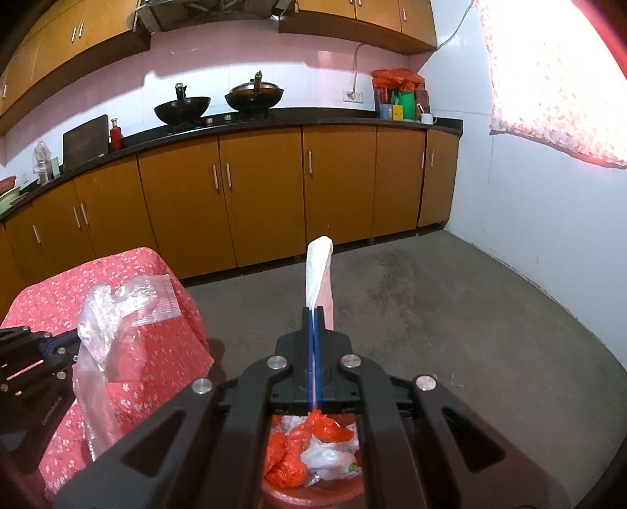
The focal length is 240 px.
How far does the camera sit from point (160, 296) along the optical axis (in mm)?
166

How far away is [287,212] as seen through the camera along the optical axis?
117.3cm

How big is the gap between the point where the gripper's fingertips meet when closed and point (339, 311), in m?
0.915

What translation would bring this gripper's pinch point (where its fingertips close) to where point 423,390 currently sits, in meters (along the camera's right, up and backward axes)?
(0.036, -0.008, 0.065)

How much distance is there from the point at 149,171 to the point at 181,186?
0.564ft

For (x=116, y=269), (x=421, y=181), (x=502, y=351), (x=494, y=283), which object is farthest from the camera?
(x=421, y=181)

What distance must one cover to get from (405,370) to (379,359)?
0.102m

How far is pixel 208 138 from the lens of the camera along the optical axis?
872 millimetres

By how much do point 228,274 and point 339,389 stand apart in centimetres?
129.3

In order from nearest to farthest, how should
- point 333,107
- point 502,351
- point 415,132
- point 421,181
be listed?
point 502,351 < point 415,132 < point 421,181 < point 333,107

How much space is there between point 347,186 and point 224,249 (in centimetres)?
70.9

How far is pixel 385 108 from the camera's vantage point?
1.452 m

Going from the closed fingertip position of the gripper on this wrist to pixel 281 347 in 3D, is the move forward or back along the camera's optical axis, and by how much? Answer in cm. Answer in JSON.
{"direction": "back", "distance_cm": 3.6}

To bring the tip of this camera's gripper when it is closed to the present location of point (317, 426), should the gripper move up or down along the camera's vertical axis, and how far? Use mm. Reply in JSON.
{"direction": "down", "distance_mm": 319}

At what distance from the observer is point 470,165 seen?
52.29 inches

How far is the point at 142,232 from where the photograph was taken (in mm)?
925

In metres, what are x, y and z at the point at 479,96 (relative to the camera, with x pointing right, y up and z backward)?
(1.115, 1.063, -1.040)

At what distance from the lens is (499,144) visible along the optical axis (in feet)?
3.461

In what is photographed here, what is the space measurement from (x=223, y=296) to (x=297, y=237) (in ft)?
1.599

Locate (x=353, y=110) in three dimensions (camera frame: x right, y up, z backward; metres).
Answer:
(0.309, 1.095, -1.559)

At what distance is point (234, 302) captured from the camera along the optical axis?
3.525 ft

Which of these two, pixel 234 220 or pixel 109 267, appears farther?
pixel 234 220

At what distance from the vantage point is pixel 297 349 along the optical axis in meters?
0.091

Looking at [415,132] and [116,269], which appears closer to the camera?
[116,269]

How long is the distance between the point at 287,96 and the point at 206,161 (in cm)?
85.9

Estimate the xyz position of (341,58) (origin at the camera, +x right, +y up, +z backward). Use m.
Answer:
(0.214, 1.460, -1.331)

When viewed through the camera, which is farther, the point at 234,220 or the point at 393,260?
the point at 393,260
